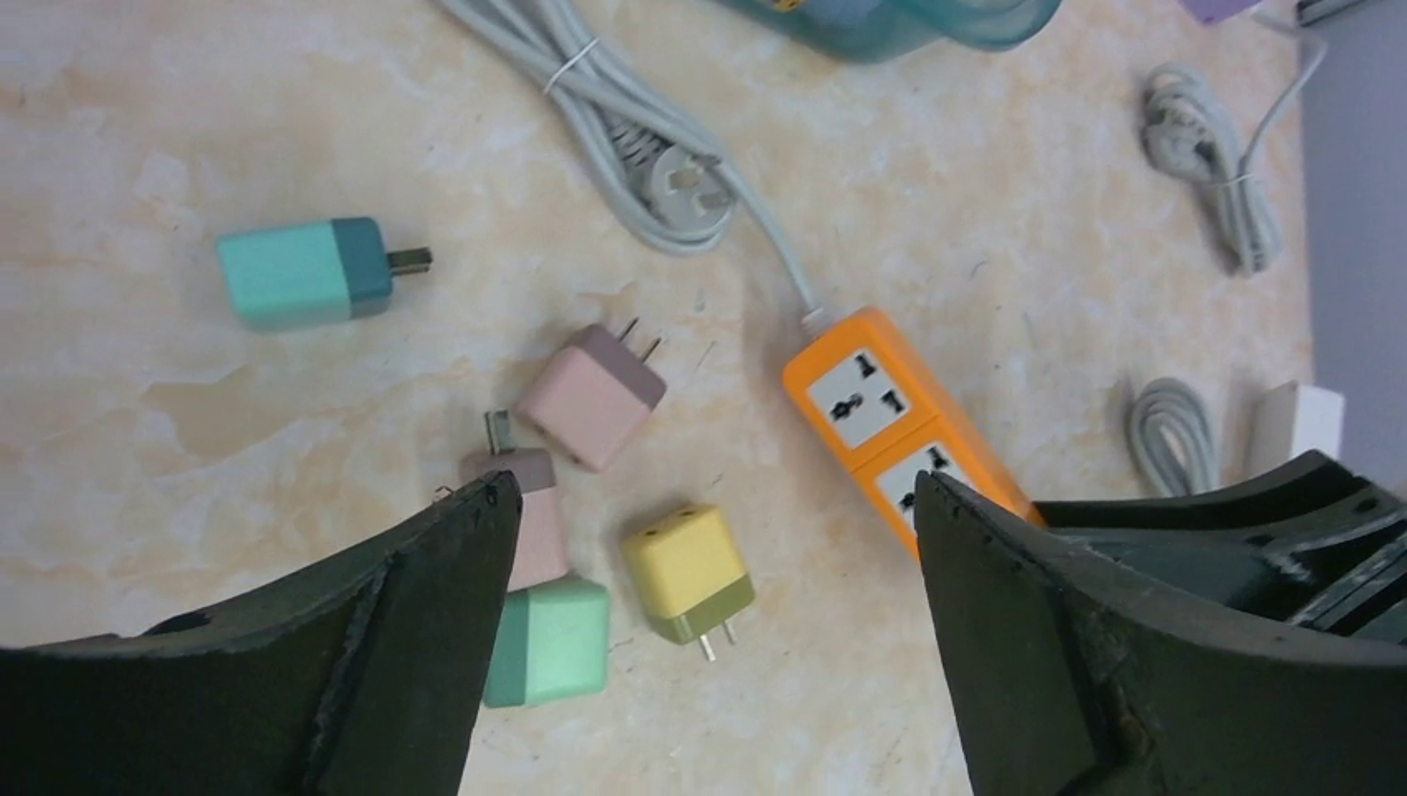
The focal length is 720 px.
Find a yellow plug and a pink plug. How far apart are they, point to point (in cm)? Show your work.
Yellow plug: pixel (686, 564), depth ≈ 28.5 cm
Pink plug: pixel (593, 397), depth ≈ 27.2 cm
Difference across the image ≈ 7.5 cm
Depth difference = 28.5 − 27.2 = 1.3 cm
Straight-line distance = √(difference across the image² + depth difference²) = √(7.5² + 1.3²) = 7.6 cm
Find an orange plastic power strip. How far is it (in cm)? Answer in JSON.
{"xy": [896, 430], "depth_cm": 30.4}
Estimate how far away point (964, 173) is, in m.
0.421
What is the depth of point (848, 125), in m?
0.380
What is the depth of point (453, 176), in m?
0.280
